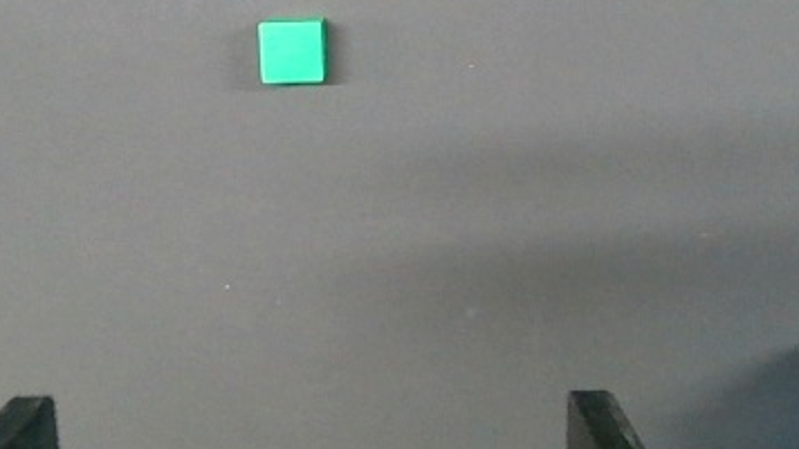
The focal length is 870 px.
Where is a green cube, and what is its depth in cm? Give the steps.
Pixel: (290, 43)
Endpoints: (259, 51), (324, 51)
Apparent size = 324 - 259 = 65 px
Actual size: about 3.8 cm
Distance = focal length * actual size / apparent size = 870 * 3.8 / 65 = 50.9 cm
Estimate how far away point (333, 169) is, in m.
0.551
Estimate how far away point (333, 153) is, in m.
0.549
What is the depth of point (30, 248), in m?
0.562
